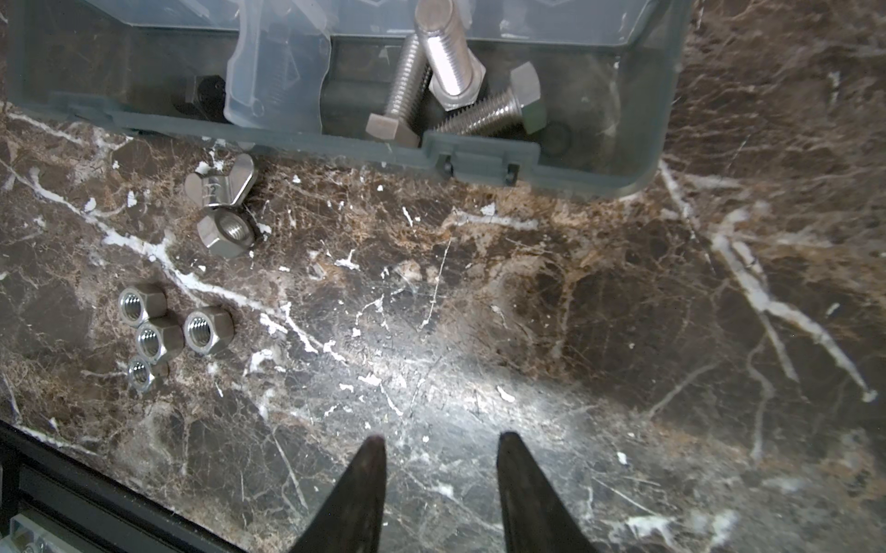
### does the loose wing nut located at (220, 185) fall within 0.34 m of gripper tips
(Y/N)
Y

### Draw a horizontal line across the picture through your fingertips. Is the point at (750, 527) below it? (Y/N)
Y

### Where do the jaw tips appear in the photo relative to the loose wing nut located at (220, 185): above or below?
below

